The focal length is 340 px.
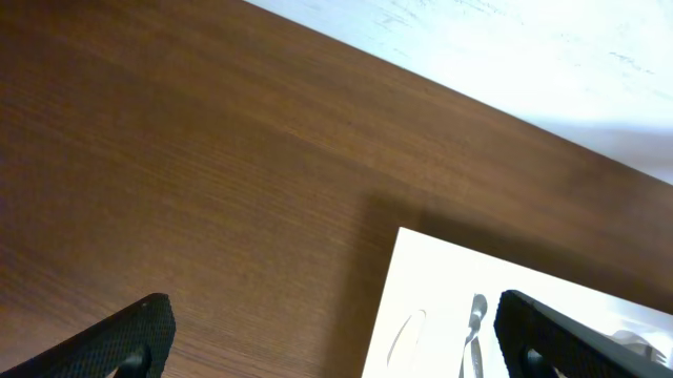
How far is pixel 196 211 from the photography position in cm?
38.2

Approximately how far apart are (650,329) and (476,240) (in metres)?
0.237

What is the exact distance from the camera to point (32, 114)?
376 mm

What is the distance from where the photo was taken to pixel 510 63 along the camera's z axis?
0.397m

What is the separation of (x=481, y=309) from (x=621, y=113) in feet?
0.954

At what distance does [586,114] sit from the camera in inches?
16.94

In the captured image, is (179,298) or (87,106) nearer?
(179,298)

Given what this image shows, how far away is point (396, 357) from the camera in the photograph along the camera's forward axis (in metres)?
0.379

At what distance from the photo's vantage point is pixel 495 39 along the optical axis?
0.373 meters

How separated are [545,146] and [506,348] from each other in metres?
0.467

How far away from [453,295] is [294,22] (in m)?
0.402

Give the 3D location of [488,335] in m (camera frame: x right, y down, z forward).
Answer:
(0.178, 0.173, 0.401)

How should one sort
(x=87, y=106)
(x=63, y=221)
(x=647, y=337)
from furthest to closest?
(x=647, y=337), (x=87, y=106), (x=63, y=221)

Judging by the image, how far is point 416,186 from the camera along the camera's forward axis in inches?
16.94

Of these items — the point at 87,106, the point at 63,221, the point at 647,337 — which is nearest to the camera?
the point at 63,221

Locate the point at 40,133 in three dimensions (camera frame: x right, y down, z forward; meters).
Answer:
(-0.329, -0.062, 0.373)

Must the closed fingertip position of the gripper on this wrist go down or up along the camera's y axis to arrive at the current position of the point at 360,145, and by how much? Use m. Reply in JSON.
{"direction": "up", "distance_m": 0.090}

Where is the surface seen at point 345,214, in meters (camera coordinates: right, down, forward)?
(0.009, 0.030, 0.408)

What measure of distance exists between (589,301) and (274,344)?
1.156 feet

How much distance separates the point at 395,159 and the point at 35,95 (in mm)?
424

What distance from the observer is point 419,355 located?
38.3 centimetres

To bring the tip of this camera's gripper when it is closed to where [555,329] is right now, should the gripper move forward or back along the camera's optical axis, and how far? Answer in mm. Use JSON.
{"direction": "back", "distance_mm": 24}

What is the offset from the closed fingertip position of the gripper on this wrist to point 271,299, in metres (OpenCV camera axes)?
(-0.072, 0.087, 0.278)

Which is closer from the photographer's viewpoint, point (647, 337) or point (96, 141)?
point (96, 141)

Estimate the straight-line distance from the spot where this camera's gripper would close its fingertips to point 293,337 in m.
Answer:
0.305

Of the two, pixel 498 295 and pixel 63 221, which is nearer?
pixel 63 221

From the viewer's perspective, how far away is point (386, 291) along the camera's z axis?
34.6cm
